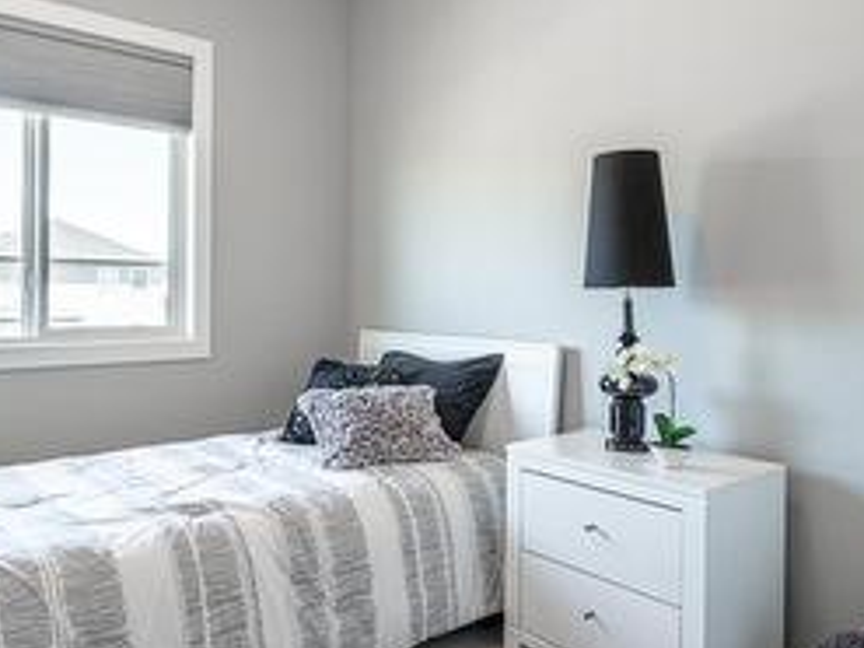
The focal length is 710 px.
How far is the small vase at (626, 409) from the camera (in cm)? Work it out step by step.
Edge pixels: (633, 376), (633, 453)
True span ≈ 22.9 cm
Span in the image = 453 - 376 = 77 px
Distance = focal length × true span / span in the image = 710 × 22.9 / 77 = 211.2 cm
